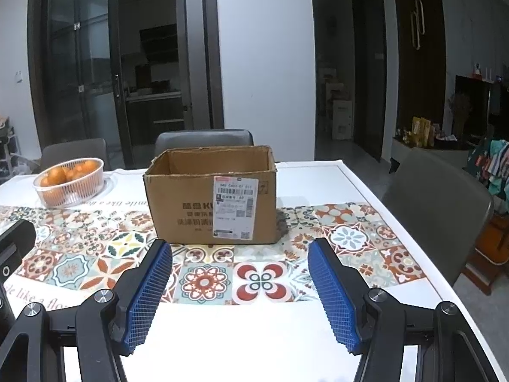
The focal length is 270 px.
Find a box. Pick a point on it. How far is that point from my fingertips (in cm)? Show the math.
Where the fingertips would meet: pixel (240, 246), depth ≈ 12.9 cm
Box: pixel (203, 194), depth ≈ 44.7 cm
Forward = object depth - fingertip depth = 44.7 - 12.9 = 31.8 cm
Right of the fingertips ≈ -6.1 cm
Down from the fingertips ≈ -0.1 cm
Straight-line distance = √(forward² + right² + down²) = √(31.8² + (-6.1)² + (-0.1)²) = 32.4 cm
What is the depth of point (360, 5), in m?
2.68
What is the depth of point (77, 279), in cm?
39.3
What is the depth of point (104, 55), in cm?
160.1
